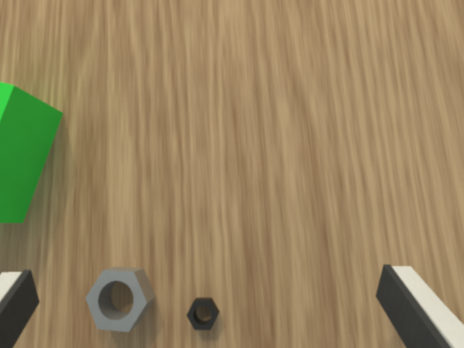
gripper lateral delta to the nut at column 106, row 305 (m; use signs: + is right): -0.04
approach-axis distance from the gripper tips to the nut at column 106, row 305 (m): 0.02
the nut at column 199, row 322 in-plane end effector correction (m; use signs: + is right and up): 0.00, -0.03
the surface at column 347, row 108 left-right relation to gripper: right
